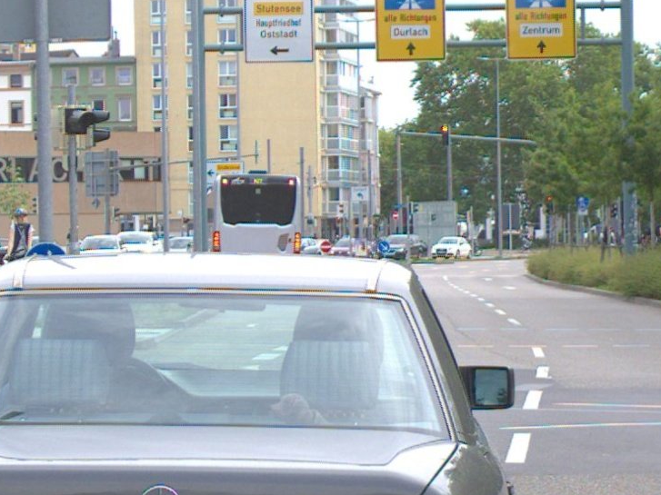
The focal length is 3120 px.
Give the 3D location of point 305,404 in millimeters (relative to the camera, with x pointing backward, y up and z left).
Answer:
(-7725, -388, 62)

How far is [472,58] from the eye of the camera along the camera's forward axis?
77434 millimetres

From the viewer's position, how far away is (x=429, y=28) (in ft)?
255

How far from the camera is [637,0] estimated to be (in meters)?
78.0

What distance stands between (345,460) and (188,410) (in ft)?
5.00

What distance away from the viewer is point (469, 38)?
255 ft

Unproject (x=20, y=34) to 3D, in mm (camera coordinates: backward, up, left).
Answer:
(-39657, 2698, 3961)

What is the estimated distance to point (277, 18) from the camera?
7741 centimetres

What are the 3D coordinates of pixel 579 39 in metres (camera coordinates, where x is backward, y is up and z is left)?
(-77.73, 5.14, -6.19)

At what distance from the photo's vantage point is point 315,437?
7295mm

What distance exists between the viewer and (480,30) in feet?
254

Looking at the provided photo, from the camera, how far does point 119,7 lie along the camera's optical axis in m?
39.6

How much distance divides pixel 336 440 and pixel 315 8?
70095mm

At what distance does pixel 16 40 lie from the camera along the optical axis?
39.6 m
